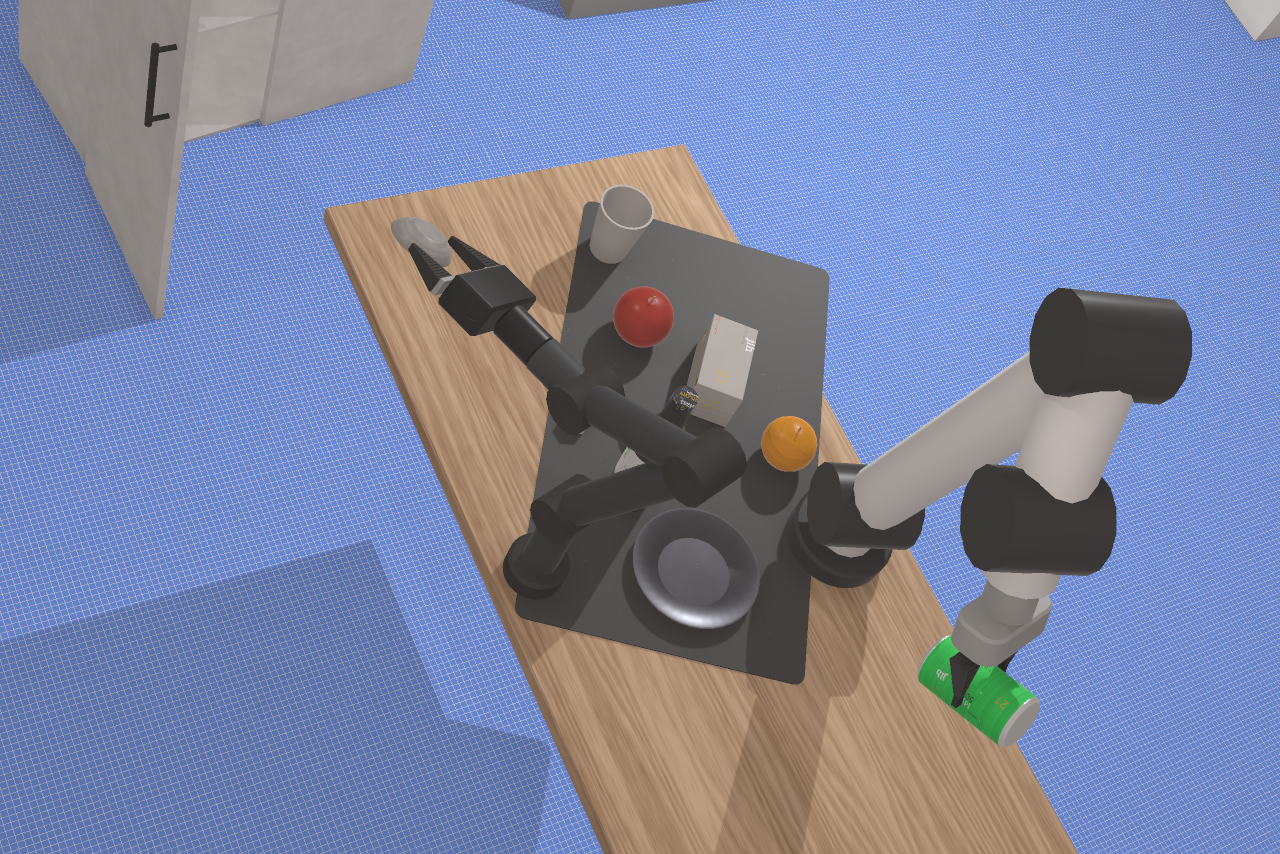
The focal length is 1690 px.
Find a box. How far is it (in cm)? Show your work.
Pixel: (721, 368)
Opposite edges: (707, 420), (732, 321)
Span in the image = √((732 - 707)² + (420 - 321)²) = 102 px
Actual span ≈ 13.7 cm
Distance = focal length · actual span / span in the image = 1690 · 13.7 / 102 = 227.0 cm
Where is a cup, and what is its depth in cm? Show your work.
Pixel: (620, 222)
Opposite edges: (613, 263), (632, 187)
Span in the image = √((632 - 613)² + (263 - 187)²) = 78 px
Actual span ≈ 10.6 cm
Distance = focal length · actual span / span in the image = 1690 · 10.6 / 78 = 229.7 cm
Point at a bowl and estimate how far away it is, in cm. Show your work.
Pixel: (422, 238)
Opposite edges: (391, 224), (450, 250)
Span in the image = √((450 - 391)² + (250 - 224)²) = 64 px
Actual span ≈ 7.0 cm
Distance = focal length · actual span / span in the image = 1690 · 7.0 / 64 = 184.8 cm
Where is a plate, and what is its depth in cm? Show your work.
Pixel: (696, 568)
Opposite edges: (649, 521), (743, 615)
Span in the image = √((743 - 649)² + (615 - 521)²) = 133 px
Actual span ≈ 16.6 cm
Distance = focal length · actual span / span in the image = 1690 · 16.6 / 133 = 210.9 cm
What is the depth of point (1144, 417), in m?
3.380
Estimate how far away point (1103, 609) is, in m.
3.099
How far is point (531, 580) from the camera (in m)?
1.997
